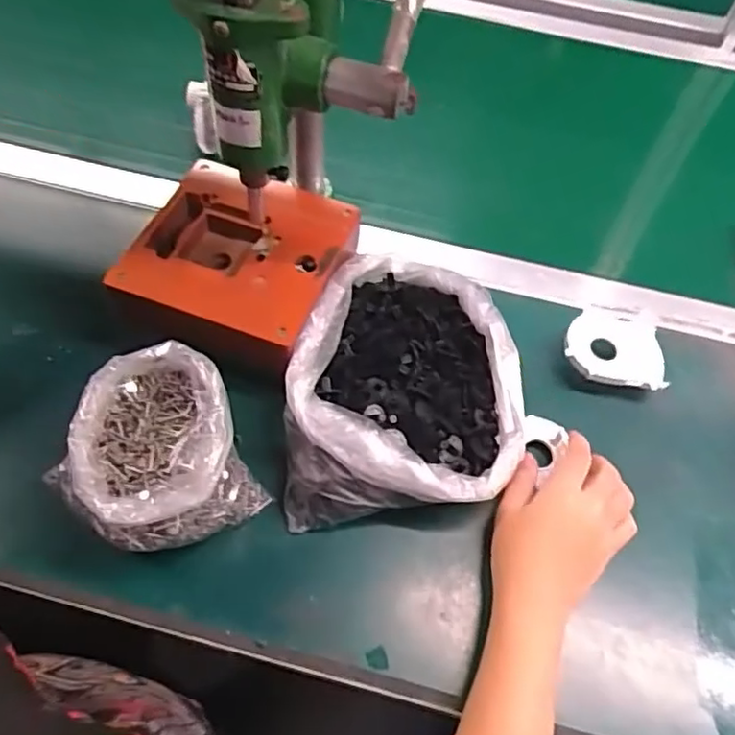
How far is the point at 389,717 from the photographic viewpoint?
0.585 m

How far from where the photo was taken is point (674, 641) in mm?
442

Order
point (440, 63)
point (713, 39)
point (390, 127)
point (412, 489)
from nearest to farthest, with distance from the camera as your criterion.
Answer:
point (412, 489)
point (713, 39)
point (440, 63)
point (390, 127)

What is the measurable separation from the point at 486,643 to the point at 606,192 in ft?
2.828

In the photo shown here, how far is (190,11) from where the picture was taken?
0.332 meters

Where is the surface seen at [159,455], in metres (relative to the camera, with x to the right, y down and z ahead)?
(-0.134, 0.056, 0.416)

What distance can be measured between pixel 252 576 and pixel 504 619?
0.562 feet

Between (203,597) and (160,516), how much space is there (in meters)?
0.084

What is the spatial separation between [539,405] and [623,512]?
0.136 meters

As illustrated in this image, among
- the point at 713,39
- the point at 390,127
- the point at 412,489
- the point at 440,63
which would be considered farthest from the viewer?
the point at 390,127

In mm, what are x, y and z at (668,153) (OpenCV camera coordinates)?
(446, -318, 958)

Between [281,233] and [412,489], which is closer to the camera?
[412,489]

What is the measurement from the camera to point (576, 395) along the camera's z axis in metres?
0.548

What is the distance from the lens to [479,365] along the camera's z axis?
1.557 ft

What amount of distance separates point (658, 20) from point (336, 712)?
0.917 m

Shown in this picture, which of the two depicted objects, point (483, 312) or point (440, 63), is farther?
point (440, 63)

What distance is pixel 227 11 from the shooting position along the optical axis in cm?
32.8

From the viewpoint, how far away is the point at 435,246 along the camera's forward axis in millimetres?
616

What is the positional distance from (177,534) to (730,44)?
876 millimetres

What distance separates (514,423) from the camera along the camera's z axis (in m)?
0.456

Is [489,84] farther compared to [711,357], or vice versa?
[489,84]

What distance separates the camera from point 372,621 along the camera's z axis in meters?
0.433

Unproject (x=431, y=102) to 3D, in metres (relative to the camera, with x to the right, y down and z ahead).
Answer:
(0.100, -0.414, 1.009)
